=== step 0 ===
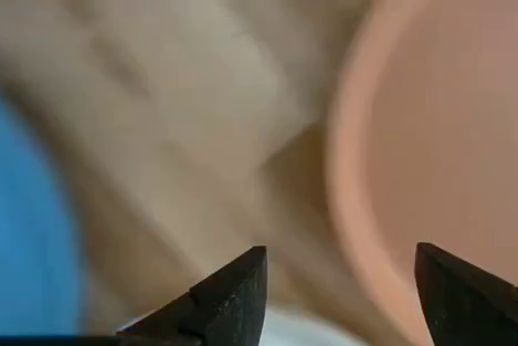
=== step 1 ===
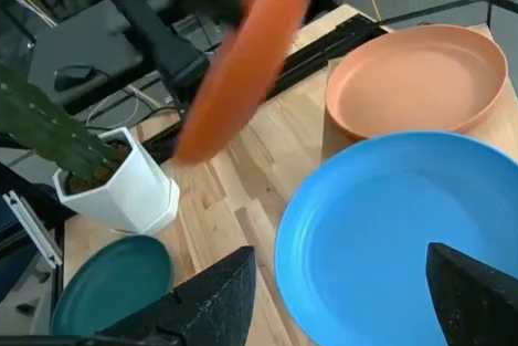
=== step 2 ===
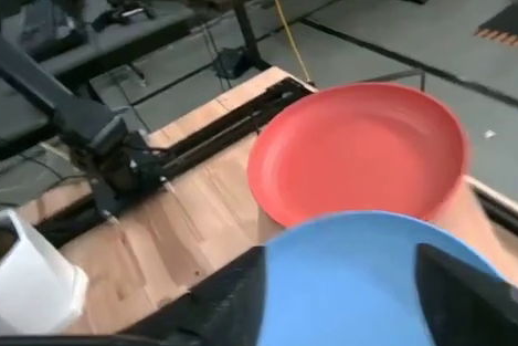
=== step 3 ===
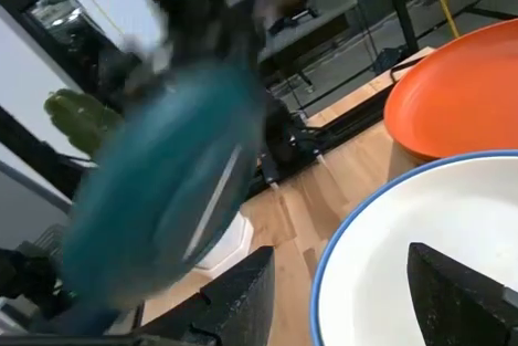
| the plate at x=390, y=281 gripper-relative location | 4.7 cm to the right, 8.8 cm down, 12.1 cm forward |
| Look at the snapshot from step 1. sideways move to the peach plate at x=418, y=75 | 11.5 cm to the right |
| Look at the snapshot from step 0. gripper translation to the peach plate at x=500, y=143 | 6.4 cm to the right, 2.7 cm up, 4.1 cm forward |
